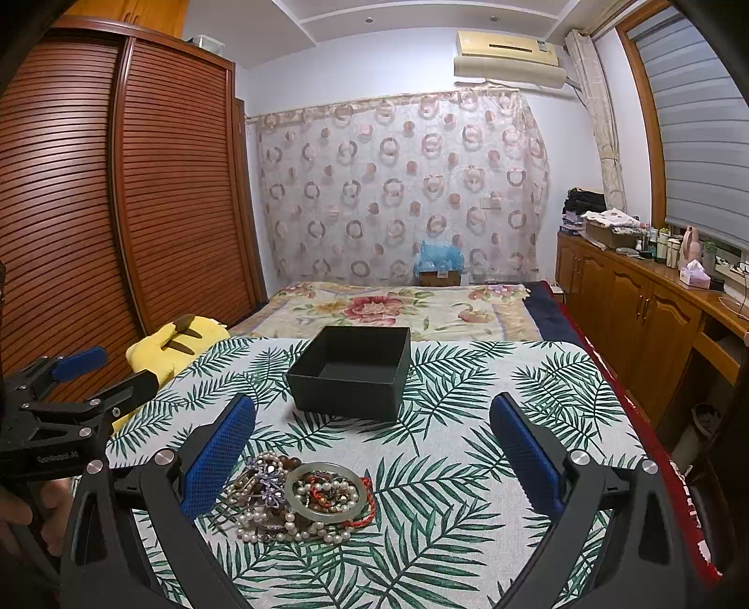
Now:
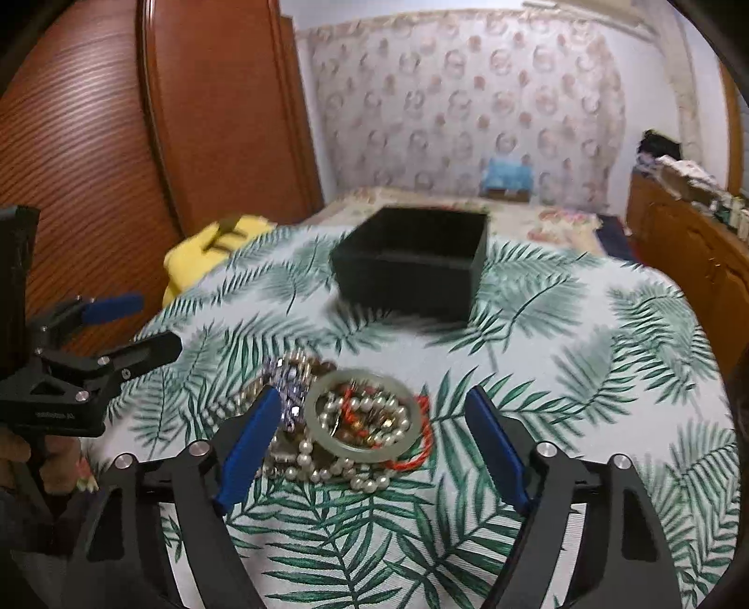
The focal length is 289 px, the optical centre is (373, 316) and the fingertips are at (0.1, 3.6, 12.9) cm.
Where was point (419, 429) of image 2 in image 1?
[365, 500]
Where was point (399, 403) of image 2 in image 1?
[349, 483]
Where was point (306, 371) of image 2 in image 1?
[280, 466]
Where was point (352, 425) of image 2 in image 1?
[319, 500]
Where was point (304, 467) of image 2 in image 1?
[289, 531]
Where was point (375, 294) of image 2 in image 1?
[323, 405]
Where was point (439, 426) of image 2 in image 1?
[380, 496]
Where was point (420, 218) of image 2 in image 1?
[354, 336]
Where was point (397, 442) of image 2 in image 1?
[351, 509]
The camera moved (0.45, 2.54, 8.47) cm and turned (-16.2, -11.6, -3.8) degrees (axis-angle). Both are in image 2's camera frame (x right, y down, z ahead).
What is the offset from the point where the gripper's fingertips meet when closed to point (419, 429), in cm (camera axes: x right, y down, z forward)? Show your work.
Same point in image 1: (365, 500)
Lens distortion: too large to triangulate
Depth ≈ 16.4 cm
Right of the camera ≈ 2.8 cm
Down from the camera ≈ 6.9 cm
From the fingertips = (right, down, depth) − fingertips = (2.8, 6.9, 16.4) − (0.1, 3.6, 12.9) = (2.7, 3.3, 3.5) cm
Between the fingers? no
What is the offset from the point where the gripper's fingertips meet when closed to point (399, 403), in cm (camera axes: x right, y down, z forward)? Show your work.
Same point in image 1: (349, 483)
Lens distortion: too large to triangulate
Depth ≈ 17.9 cm
Right of the camera ≈ 1.7 cm
Down from the camera ≈ 5.6 cm
From the fingertips = (right, down, depth) − fingertips = (1.7, 5.6, 17.9) − (0.1, 3.6, 12.9) = (1.6, 2.0, 5.0) cm
Between the fingers? no
